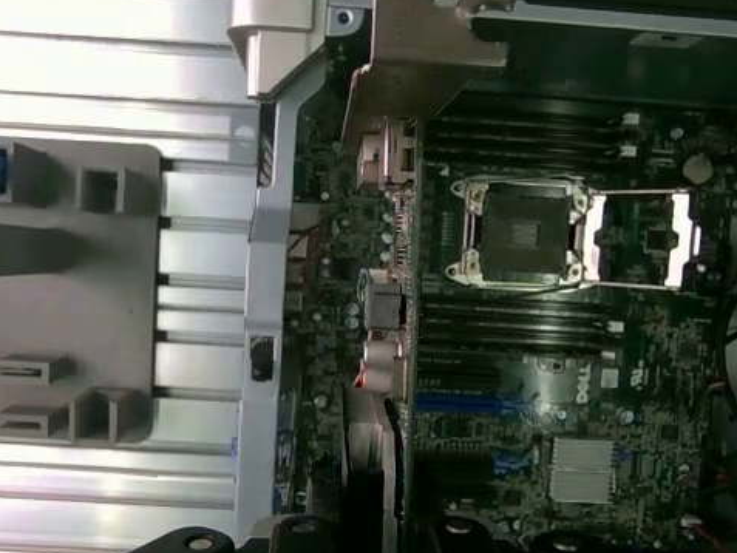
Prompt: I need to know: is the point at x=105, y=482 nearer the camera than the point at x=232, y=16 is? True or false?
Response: false

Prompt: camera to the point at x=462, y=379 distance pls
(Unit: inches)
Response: 16.3 inches

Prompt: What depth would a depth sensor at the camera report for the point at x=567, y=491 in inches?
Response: 16.5 inches

